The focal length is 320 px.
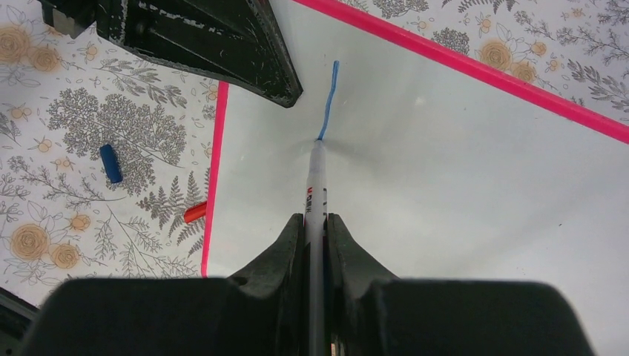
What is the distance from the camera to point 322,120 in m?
0.172

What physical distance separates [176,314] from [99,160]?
0.399 meters

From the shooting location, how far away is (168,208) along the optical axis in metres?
0.357

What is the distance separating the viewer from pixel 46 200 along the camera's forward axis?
0.349m

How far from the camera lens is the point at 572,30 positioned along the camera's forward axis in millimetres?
397

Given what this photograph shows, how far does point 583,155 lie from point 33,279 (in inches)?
19.30

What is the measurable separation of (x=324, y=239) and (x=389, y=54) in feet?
0.291

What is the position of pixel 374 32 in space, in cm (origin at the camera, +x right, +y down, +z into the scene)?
(2.5, -6.4, 13.7)

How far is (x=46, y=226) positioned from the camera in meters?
0.347

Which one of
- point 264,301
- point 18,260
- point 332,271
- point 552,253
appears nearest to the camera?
point 264,301

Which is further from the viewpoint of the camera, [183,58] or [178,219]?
[178,219]

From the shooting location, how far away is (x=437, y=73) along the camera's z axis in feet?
0.466

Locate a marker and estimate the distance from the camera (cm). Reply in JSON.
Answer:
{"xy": [317, 174], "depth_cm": 15.4}

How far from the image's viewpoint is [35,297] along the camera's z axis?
34.3 centimetres

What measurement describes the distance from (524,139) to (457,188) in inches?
1.66

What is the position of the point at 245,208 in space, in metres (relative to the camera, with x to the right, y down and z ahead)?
(-0.053, 0.019, 0.233)

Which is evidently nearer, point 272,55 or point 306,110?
point 272,55

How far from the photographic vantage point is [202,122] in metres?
0.363
